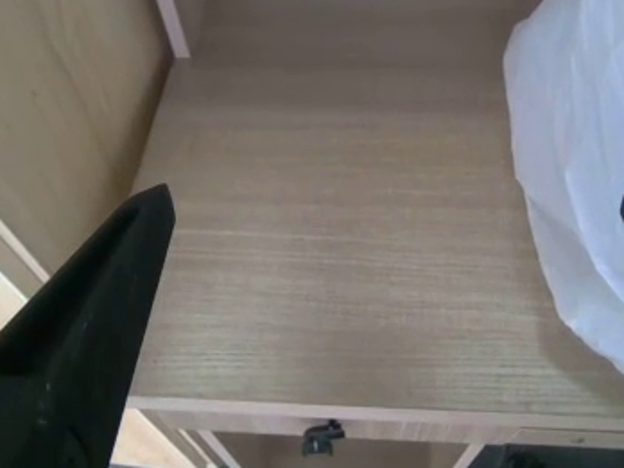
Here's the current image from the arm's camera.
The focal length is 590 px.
Does the gap between the lens and the spot at (603,294) exceed 720 mm? Return a boolean. False
I want to know how far the spot at (251,171) is from the camera. In mm, please. Use a full sentence. In this image, the depth of the spot at (251,171) is roughly 478 mm.
Who's farther from the camera here, the spot at (108,354) or the spot at (465,103)? Use a full sentence. Between the spot at (108,354) and the spot at (465,103), the greater distance from the camera belongs to the spot at (465,103).
If you measured from the camera, would the spot at (176,103) or the spot at (511,225) be closer? Use a full sentence. Measured from the camera, the closer of the spot at (176,103) and the spot at (511,225) is the spot at (511,225).
How far does the spot at (216,307) lie from the point of view of this shot, in mm? Use a full sentence. From the viewpoint of this photo, the spot at (216,307) is 412 mm away.
Length of the straight line joining the spot at (176,103) and the spot at (465,103), in mm? Use a full sentence. The distance of the spot at (176,103) from the spot at (465,103) is about 253 mm.
